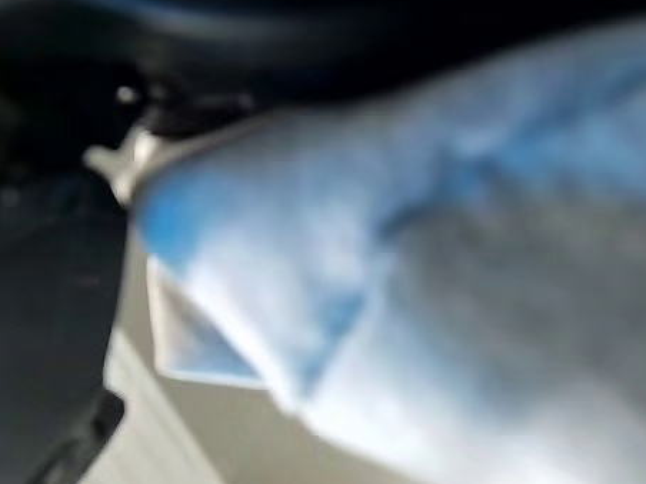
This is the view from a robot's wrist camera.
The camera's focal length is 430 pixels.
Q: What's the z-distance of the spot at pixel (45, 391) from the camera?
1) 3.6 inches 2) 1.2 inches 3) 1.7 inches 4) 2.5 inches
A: 4
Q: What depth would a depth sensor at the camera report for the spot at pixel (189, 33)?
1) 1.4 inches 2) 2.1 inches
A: 2
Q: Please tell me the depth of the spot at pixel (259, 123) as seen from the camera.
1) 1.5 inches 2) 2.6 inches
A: 2
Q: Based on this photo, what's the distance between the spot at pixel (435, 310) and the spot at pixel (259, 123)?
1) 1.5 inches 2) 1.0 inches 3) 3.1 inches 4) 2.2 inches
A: 1
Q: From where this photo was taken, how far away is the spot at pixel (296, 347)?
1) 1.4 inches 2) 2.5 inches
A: 2
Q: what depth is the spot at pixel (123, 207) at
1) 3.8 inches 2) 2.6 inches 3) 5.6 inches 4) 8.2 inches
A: 2
